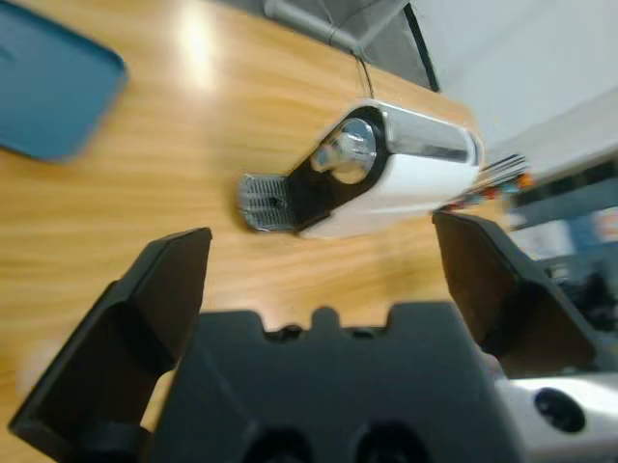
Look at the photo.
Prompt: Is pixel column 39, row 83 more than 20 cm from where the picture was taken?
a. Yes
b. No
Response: a

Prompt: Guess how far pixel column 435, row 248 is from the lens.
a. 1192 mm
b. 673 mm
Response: b

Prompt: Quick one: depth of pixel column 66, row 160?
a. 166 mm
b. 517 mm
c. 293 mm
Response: c

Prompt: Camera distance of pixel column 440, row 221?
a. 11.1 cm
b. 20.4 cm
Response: a

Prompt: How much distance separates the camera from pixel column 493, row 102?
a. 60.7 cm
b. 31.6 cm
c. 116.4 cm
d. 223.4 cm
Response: d

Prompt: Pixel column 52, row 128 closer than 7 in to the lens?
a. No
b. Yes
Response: a

